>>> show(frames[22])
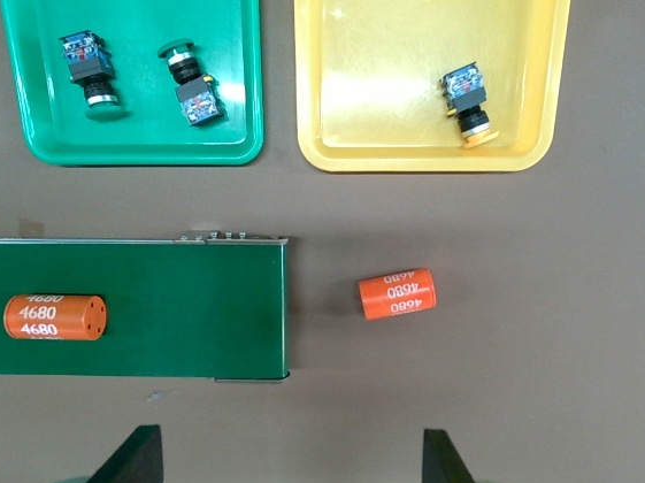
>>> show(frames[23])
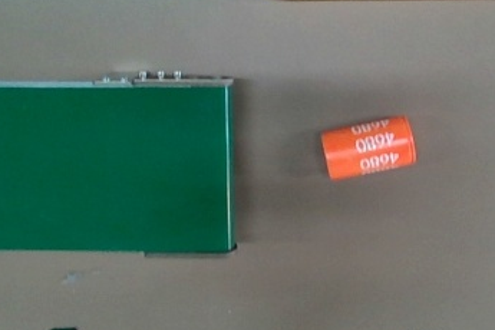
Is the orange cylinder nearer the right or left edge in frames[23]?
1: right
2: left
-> 1: right
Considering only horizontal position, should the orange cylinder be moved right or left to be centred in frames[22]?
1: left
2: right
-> 2: right
